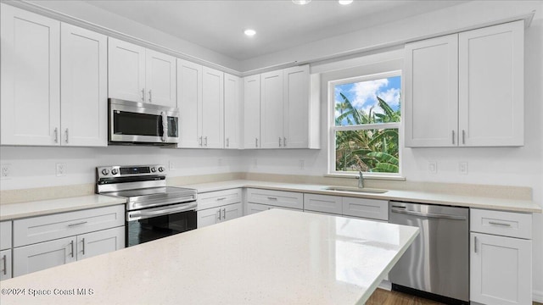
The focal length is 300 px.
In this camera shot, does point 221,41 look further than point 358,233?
Yes

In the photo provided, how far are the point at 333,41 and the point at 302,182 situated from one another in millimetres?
1857

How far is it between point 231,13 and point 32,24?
1735 mm

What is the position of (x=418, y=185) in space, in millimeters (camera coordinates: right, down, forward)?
(1556, 345, 3131)

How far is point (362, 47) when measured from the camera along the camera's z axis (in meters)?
3.47

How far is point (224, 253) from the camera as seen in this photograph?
114cm

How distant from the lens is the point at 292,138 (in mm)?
3764

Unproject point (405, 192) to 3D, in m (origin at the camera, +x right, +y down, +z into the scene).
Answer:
(1.35, 0.41, 2.99)

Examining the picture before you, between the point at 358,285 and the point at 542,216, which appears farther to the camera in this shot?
the point at 542,216

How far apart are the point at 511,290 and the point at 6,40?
4153mm

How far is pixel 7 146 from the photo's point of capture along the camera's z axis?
2.40 m

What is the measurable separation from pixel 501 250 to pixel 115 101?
3.46 meters

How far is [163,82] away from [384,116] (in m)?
2.55

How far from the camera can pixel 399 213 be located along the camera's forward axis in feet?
8.77

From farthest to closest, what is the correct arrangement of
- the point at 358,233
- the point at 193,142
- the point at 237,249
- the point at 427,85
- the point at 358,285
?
the point at 193,142 → the point at 427,85 → the point at 358,233 → the point at 237,249 → the point at 358,285

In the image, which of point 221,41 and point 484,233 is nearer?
point 484,233

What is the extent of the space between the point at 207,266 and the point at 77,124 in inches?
85.9

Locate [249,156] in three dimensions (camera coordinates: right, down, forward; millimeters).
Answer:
(-346, 59, 4562)

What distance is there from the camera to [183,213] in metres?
3.07

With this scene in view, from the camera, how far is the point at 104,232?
94.8 inches

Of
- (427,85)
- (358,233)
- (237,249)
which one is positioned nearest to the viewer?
(237,249)

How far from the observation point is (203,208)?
11.0 ft

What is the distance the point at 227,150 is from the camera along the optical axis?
4445 mm
